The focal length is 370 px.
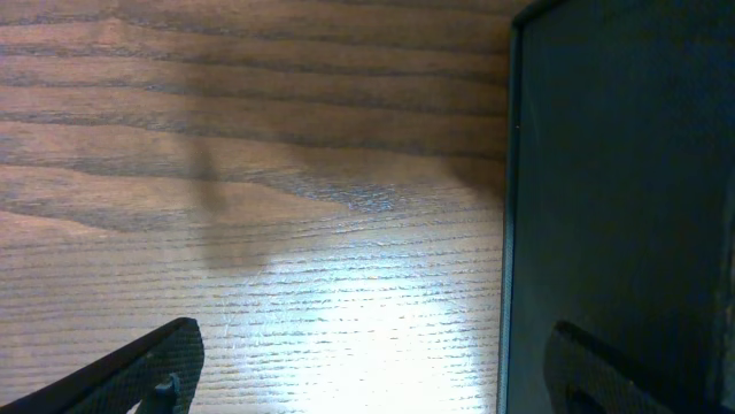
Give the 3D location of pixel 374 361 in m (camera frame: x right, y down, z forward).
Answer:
(0.002, 0.061, 0.147)

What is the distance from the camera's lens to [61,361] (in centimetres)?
13.7

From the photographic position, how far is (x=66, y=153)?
12.3cm

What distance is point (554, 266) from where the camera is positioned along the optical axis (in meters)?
0.112

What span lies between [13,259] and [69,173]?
0.124 ft

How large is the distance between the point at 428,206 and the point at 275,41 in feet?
0.252

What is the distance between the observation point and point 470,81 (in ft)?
0.423

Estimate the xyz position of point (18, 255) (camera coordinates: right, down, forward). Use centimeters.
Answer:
(-12.3, 1.7, 12.9)

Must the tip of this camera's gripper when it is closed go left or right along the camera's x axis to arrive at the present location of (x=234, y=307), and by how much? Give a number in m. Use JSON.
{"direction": "left", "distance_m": 0.049}

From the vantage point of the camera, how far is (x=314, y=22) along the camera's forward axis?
0.121 meters

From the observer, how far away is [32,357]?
0.136 m

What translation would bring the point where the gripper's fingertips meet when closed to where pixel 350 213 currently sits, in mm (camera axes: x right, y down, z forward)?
(-6, -31, 40)

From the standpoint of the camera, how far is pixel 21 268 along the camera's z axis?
0.426 feet

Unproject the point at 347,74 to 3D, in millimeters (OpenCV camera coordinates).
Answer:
(-8, -45, 125)

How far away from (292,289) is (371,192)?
0.152 feet

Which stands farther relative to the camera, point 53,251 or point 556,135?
point 53,251

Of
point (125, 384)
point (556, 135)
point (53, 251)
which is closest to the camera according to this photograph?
point (125, 384)

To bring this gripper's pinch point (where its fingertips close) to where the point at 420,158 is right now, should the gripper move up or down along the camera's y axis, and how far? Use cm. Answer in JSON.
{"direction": "up", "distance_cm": 5.1}

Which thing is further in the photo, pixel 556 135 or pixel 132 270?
pixel 132 270

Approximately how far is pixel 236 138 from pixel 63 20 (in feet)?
0.205

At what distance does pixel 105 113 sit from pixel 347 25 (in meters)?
0.085

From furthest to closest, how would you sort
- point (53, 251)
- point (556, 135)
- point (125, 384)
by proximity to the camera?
point (53, 251) → point (556, 135) → point (125, 384)

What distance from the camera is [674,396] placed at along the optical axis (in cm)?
5.8

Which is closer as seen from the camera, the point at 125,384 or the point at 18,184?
the point at 125,384

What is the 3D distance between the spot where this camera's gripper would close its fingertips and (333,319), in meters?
0.050

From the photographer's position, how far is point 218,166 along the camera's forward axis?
0.128 meters

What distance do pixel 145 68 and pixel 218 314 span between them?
3.49 inches
